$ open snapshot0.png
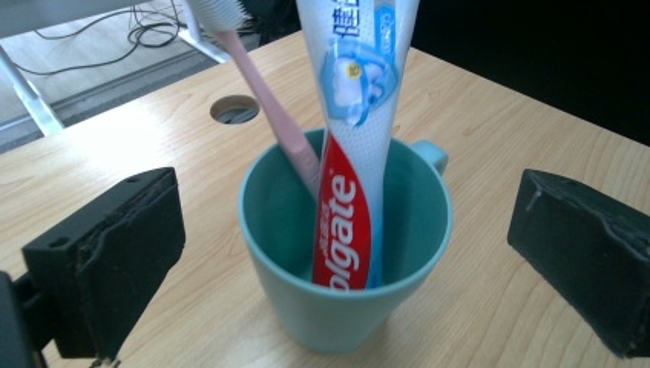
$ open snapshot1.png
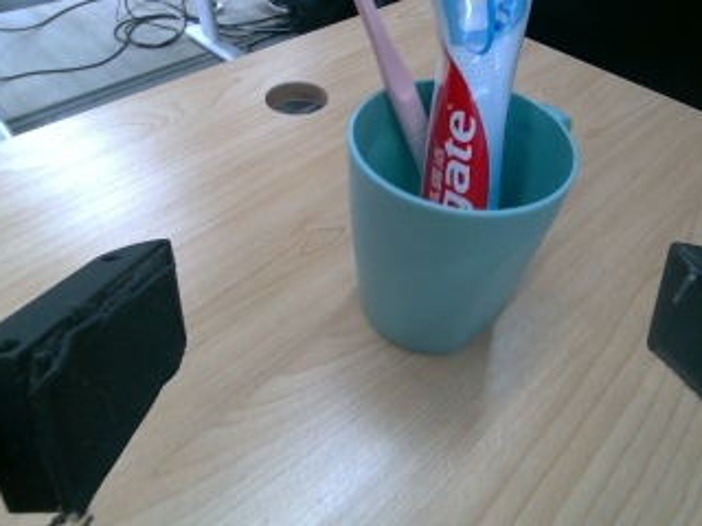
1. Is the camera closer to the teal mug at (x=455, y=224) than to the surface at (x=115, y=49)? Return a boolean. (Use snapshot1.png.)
true
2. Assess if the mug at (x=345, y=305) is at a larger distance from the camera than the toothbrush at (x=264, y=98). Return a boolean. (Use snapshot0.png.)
false
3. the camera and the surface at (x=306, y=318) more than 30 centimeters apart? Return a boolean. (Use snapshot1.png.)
false
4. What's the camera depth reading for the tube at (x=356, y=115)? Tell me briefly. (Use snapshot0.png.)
I'd estimate 12.3 centimeters.
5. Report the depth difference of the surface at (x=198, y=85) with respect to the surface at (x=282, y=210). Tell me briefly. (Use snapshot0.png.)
It's 18.1 centimeters deeper.
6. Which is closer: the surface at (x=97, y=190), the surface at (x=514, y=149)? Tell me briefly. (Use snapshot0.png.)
It's the surface at (x=97, y=190).
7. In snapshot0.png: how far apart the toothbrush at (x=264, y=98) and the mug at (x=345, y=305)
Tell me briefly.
My estimate is 8.9 centimeters.
